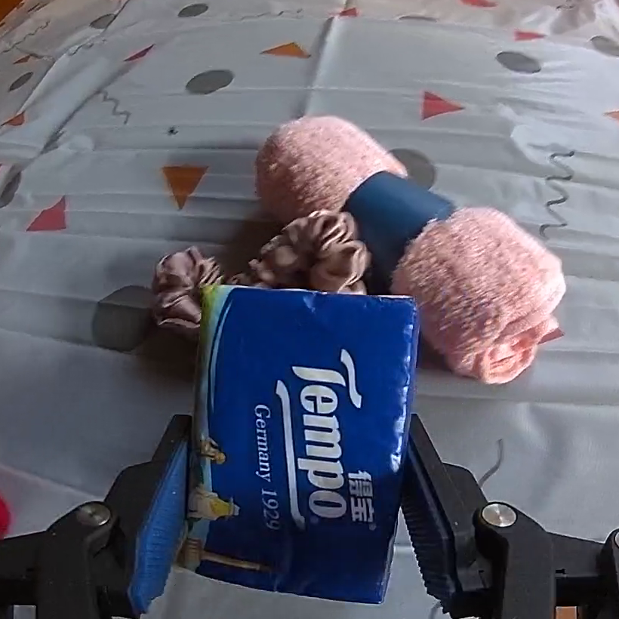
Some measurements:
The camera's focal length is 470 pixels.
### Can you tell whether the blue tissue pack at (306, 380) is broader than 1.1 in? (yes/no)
Yes.

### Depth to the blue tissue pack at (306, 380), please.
Maybe 101 mm.

